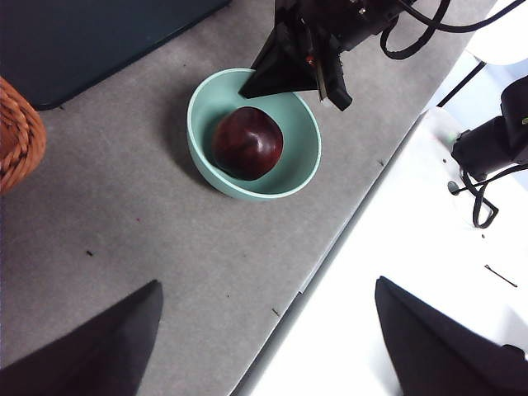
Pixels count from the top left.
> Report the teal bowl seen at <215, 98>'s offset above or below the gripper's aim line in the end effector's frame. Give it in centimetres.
Up 3.7cm
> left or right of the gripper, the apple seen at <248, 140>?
Left
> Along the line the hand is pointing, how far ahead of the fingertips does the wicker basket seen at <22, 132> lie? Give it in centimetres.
12.5cm
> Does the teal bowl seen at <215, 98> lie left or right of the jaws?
Left
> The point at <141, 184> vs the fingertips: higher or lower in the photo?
Higher
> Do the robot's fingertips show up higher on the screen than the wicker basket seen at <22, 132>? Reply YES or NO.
NO
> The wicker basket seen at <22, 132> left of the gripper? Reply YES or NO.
YES
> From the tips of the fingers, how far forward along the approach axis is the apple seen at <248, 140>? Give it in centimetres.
19.6cm
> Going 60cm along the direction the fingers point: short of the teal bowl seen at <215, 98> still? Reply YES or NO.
NO
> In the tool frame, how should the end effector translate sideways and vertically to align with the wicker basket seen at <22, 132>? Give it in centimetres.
Left 15.3cm; up 2.8cm
